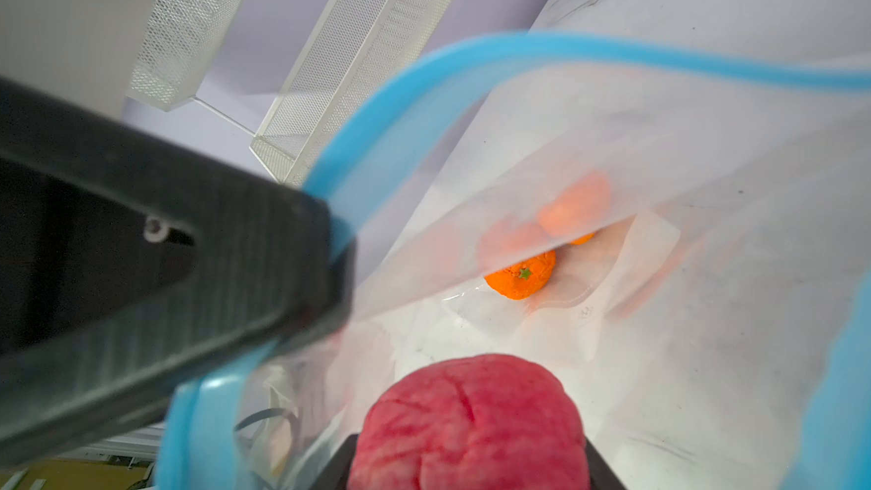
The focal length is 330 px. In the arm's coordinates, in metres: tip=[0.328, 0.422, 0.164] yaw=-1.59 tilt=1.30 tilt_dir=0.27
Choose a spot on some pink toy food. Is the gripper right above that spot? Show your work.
Pink toy food: at (471, 489)
Spot straight below the gripper: (458, 448)
Offset right in the image ≈ 0.023 m
Offset up in the image ≈ -0.014 m
Image right, in the arm's axes = (cos(yaw), sin(yaw)) = (cos(-1.59), sin(-1.59)) = (-0.019, -1.000)
Image up, in the arm's axes = (-sin(yaw), cos(yaw)) = (1.000, -0.019)
Move = offset right × image right + offset up × image up = 0.023 × (-0.019, -1.000) + (-0.014) × (1.000, -0.019) = (-0.014, -0.023) m
New position = tip + move = (0.328, 0.422) + (-0.014, -0.023) = (0.314, 0.399) m
Length of the move = √((-0.014)² + (-0.023)²) = 0.027 m
Lined up (within 0.02 m)? 0.027 ≥ 0.02, so no
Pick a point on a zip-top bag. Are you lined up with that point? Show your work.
Zip-top bag: at (738, 279)
Spot straight below the gripper: (458, 448)
Offset right in the image ≈ 0.079 m
Offset up in the image ≈ 0.087 m
Image right, in the arm's axes = (cos(yaw), sin(yaw)) = (cos(-1.59), sin(-1.59)) = (-0.019, -1.000)
Image up, in the arm's axes = (-sin(yaw), cos(yaw)) = (1.000, -0.019)
Move = offset right × image right + offset up × image up = 0.079 × (-0.019, -1.000) + 0.087 × (1.000, -0.019) = (0.085, -0.081) m
New position = tip + move = (0.328, 0.422) + (0.085, -0.081) = (0.413, 0.341) m
Length of the move = √(0.085² + (-0.081)²) = 0.117 m
Lined up (within 0.02 m)? 0.117 ≥ 0.02, so no
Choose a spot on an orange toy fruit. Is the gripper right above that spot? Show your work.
Orange toy fruit: at (523, 277)
Spot straight below the gripper: (458, 448)
Offset right in the image ≈ -0.041 m (measured in the arm's xy plane; from this camera angle, the point appears right of the landing spot)
Offset up in the image ≈ 0.142 m
Image right, in the arm's axes = (cos(yaw), sin(yaw)) = (cos(-1.59), sin(-1.59)) = (-0.019, -1.000)
Image up, in the arm's axes = (-sin(yaw), cos(yaw)) = (1.000, -0.019)
Move = offset right × image right + offset up × image up = -0.041 × (-0.019, -1.000) + 0.142 × (1.000, -0.019) = (0.143, 0.038) m
New position = tip + move = (0.328, 0.422) + (0.143, 0.038) = (0.471, 0.460) m
Length of the move = √(0.143² + 0.038²) = 0.148 m
Lined up (within 0.02 m)? 0.148 ≥ 0.02, so no
